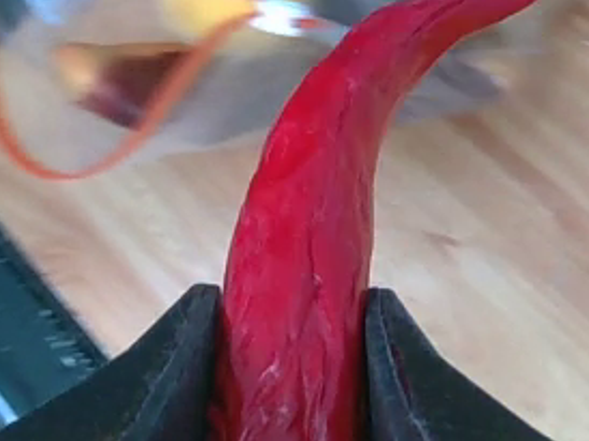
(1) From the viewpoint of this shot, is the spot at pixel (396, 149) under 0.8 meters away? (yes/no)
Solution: Yes.
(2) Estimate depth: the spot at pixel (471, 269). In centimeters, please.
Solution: Roughly 49.6 centimeters.
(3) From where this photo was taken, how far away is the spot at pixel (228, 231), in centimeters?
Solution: Roughly 54.5 centimeters.
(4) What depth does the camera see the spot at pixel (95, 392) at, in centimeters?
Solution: Roughly 9.7 centimeters.
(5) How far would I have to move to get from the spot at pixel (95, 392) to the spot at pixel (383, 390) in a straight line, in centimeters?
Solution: Roughly 3.4 centimeters.
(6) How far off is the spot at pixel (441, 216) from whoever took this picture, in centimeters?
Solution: Roughly 50.6 centimeters.
